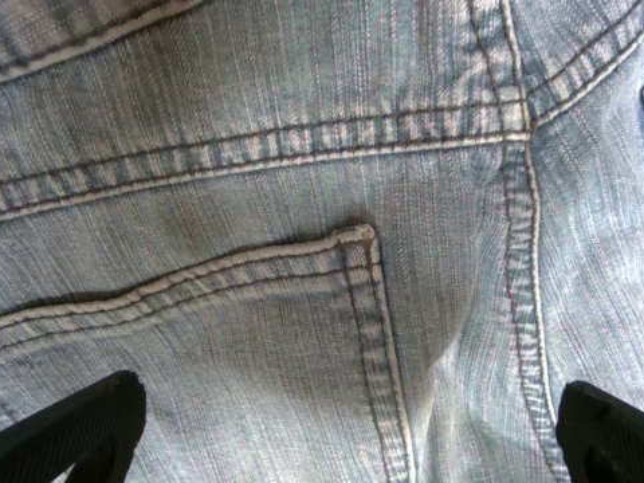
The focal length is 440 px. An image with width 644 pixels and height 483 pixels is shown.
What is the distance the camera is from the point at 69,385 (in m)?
0.151

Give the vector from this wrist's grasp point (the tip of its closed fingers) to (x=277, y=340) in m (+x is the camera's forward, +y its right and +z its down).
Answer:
(0.052, -0.021, -0.001)

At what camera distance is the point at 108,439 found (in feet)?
0.280

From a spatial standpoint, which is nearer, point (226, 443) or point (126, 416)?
point (126, 416)

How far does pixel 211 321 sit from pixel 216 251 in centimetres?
2.5

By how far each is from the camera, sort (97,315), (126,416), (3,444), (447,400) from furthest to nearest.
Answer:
(447,400) > (97,315) > (126,416) > (3,444)

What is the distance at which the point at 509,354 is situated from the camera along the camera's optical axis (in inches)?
6.12

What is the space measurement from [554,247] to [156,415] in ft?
0.489

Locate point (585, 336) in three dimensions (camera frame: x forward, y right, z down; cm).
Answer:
(15.4, 9.8, 3.5)

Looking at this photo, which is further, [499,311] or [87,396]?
[499,311]

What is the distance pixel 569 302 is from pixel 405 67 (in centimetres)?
10.0

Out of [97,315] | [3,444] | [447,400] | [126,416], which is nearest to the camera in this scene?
[3,444]

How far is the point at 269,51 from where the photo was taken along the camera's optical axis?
110mm

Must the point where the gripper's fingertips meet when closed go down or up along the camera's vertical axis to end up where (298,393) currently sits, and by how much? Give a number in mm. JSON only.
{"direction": "down", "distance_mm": 21}

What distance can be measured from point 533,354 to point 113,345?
0.146 meters

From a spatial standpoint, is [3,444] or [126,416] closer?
[3,444]

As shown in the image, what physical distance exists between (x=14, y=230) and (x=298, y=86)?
0.291 feet

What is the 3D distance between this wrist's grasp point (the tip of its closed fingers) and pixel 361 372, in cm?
6.2

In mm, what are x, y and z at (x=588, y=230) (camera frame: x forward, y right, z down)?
(135, 87, -4)

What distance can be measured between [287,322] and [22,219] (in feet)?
0.265

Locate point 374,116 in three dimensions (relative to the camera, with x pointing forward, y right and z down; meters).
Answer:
(0.118, 0.015, -0.034)

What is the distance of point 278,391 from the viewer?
157 mm

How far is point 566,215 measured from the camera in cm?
13.3

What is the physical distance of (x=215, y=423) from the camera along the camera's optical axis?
0.162 meters

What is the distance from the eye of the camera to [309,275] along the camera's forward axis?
0.451 feet

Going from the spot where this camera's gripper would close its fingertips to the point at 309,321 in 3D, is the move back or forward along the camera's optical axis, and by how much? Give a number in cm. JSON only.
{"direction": "forward", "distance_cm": 5.0}

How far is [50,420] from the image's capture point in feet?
0.237
